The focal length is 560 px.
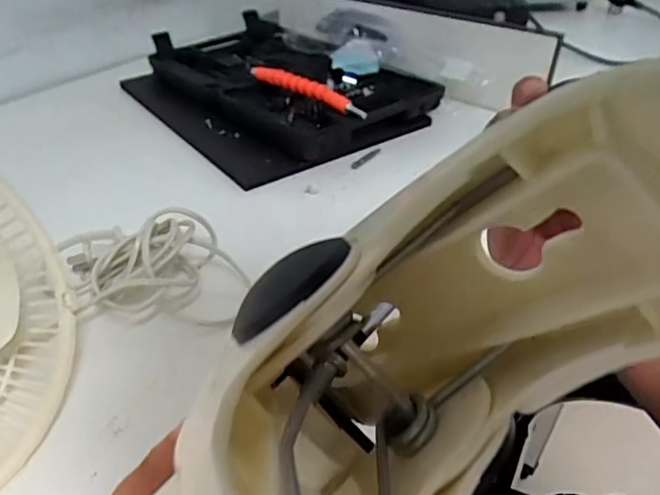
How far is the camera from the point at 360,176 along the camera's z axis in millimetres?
577

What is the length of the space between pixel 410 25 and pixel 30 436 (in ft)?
1.948

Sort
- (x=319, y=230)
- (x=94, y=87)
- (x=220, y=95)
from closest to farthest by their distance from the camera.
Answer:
(x=319, y=230) < (x=220, y=95) < (x=94, y=87)

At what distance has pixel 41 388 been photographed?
326mm

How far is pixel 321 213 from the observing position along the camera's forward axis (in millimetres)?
557

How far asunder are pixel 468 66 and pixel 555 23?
0.361m

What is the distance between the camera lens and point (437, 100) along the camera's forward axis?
26.04 inches

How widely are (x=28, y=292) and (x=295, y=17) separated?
691mm

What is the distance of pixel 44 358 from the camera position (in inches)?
13.05

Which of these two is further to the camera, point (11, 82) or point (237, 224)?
point (11, 82)

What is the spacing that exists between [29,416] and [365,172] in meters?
0.383

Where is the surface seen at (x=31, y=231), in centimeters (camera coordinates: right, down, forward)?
(-17.7, -1.0, 32.3)

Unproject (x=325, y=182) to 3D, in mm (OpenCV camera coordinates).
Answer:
(-5, -63, 556)

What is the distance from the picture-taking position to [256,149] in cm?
59.0

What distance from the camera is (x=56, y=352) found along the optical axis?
332 mm

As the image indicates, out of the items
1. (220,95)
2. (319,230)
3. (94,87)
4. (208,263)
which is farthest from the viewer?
(94,87)

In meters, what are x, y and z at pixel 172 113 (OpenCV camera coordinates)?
(-0.189, -0.160, 0.671)

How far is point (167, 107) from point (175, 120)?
0.040 m

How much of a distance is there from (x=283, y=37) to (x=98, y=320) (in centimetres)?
52.0

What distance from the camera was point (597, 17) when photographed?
98.5 cm

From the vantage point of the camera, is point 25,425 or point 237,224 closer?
point 25,425

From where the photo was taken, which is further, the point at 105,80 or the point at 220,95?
the point at 105,80

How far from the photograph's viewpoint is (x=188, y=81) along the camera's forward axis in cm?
69.1
